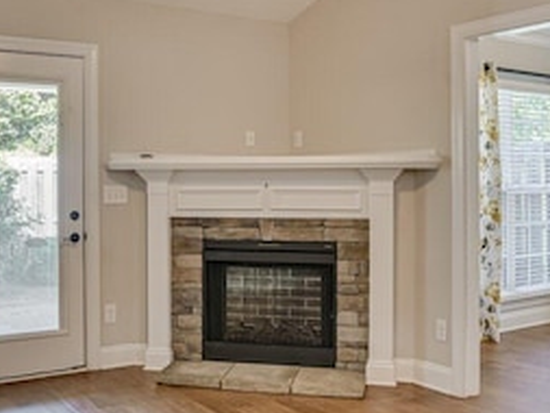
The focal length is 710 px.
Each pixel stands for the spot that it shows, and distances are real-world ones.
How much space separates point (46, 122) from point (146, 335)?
5.19 feet

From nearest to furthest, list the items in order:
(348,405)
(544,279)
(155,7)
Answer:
(348,405), (155,7), (544,279)

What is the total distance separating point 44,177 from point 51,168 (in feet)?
0.23

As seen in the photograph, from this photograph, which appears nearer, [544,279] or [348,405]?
[348,405]

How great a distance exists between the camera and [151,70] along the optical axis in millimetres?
4775

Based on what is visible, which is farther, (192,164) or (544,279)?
(544,279)

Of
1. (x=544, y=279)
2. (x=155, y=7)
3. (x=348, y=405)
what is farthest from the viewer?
(x=544, y=279)

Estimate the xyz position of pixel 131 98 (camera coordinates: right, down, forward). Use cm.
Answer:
(-98, -74, 470)

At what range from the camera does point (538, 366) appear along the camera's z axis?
501cm

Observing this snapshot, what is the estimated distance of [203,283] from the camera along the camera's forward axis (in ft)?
15.4

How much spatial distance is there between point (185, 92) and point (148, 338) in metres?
1.72

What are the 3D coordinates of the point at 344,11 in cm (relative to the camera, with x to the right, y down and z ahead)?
(47, -135, 486)

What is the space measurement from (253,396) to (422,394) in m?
0.99

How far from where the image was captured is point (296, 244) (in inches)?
180

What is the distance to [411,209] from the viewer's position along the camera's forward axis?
4452mm

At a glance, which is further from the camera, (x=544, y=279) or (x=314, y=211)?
(x=544, y=279)

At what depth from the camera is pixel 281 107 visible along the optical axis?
5.40 m

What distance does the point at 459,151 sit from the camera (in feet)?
13.6

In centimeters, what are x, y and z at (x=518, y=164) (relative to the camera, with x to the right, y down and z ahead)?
(209, -38, 629)

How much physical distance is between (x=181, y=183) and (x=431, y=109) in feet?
5.39

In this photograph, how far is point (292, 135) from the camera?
542 cm

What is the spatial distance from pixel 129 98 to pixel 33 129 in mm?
692

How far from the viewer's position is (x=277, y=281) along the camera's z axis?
470 cm
